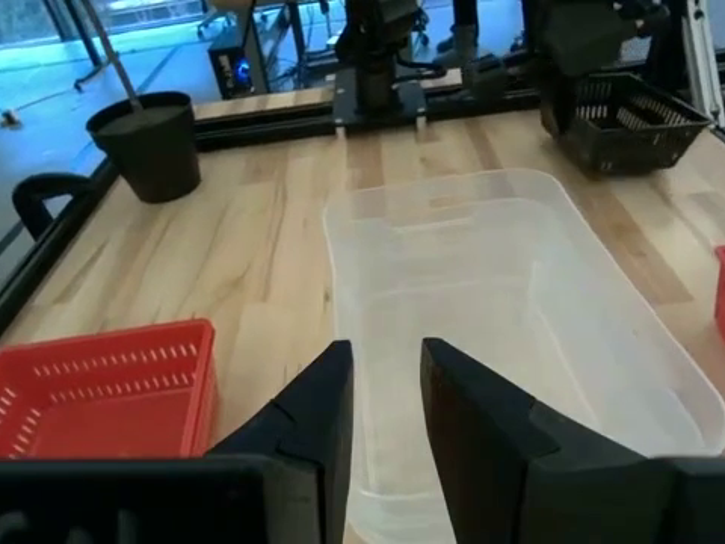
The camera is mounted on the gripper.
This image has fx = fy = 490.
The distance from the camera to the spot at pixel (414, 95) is 67.9 cm.
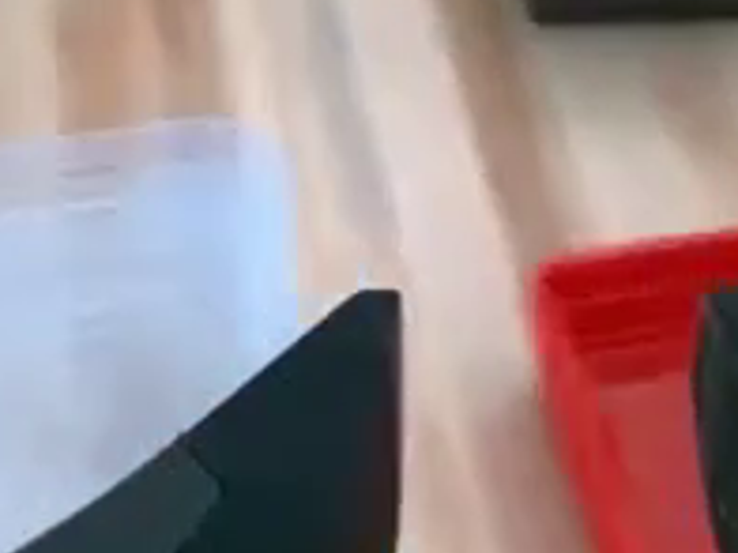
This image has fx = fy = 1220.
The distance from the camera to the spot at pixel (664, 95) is 55.9 cm.
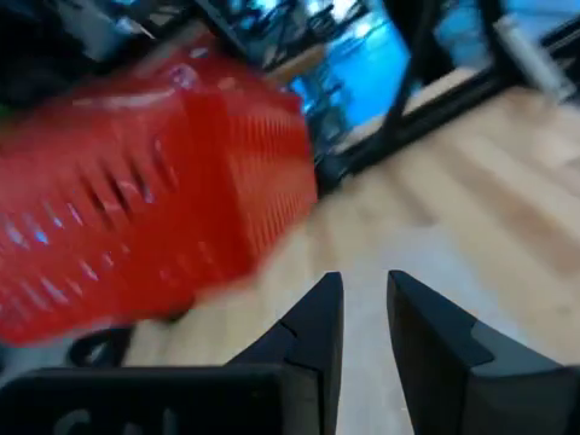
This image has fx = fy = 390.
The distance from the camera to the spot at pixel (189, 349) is 53.8 cm.
